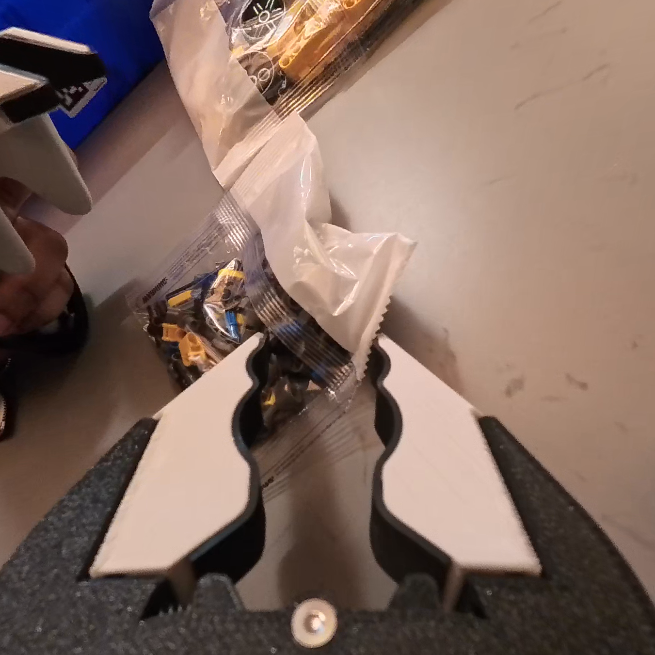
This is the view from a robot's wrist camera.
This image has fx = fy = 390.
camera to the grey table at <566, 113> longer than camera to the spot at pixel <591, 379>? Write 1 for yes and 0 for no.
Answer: 1
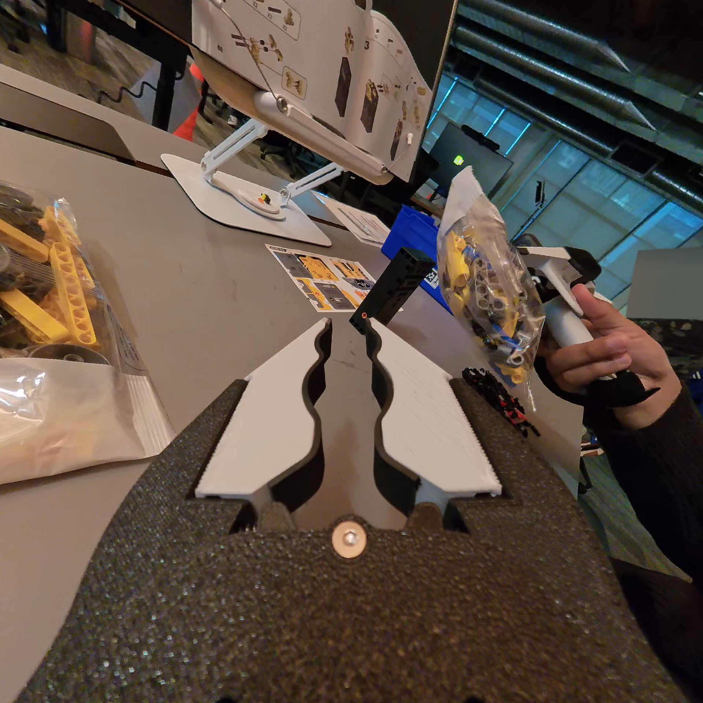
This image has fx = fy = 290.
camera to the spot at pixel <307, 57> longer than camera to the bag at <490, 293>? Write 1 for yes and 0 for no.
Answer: 1
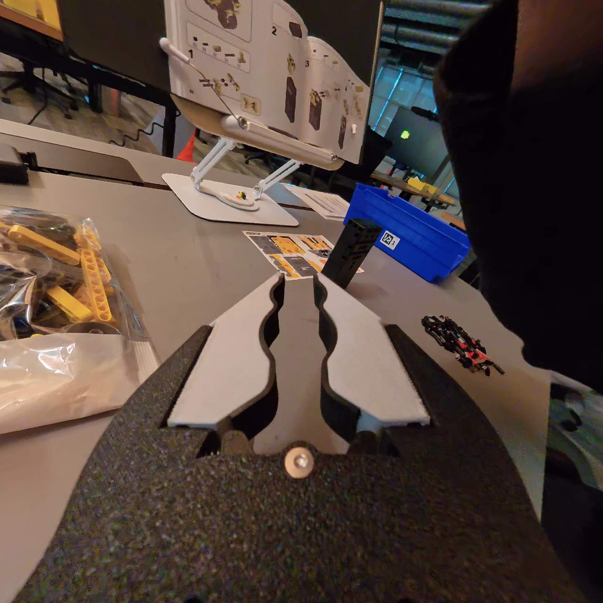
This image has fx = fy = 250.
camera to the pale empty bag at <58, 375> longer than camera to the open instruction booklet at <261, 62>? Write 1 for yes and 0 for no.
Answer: 0
